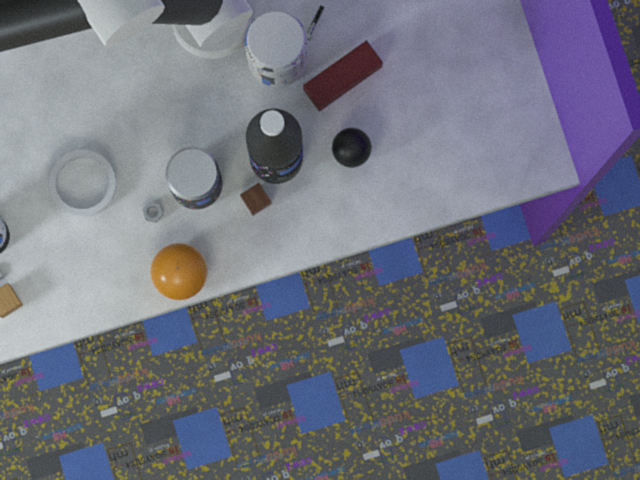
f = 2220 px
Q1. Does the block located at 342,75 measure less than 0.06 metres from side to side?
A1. yes

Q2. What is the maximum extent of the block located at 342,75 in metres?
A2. 0.11 metres

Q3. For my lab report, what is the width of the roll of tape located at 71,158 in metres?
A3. 0.10 metres

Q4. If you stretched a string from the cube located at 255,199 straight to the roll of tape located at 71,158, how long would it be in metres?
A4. 0.27 metres

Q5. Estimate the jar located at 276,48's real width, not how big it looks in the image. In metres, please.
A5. 0.08 metres

